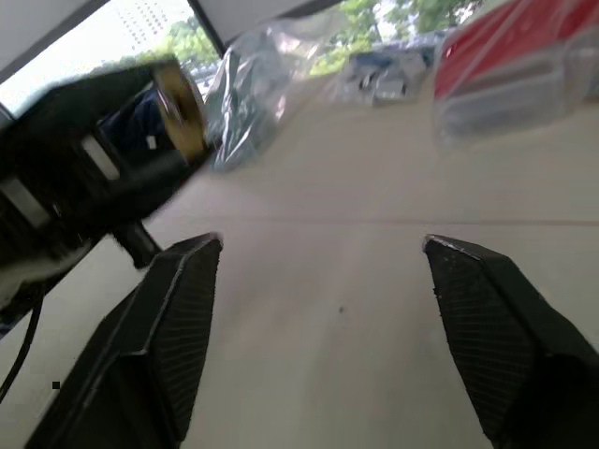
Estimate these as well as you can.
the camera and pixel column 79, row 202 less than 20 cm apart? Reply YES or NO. YES
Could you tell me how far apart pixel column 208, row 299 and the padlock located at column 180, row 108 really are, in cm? 5.9
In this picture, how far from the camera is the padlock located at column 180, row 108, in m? 0.109
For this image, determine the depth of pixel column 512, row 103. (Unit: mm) 306
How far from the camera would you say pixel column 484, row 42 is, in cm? 33.3
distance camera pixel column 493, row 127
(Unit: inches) 12.6
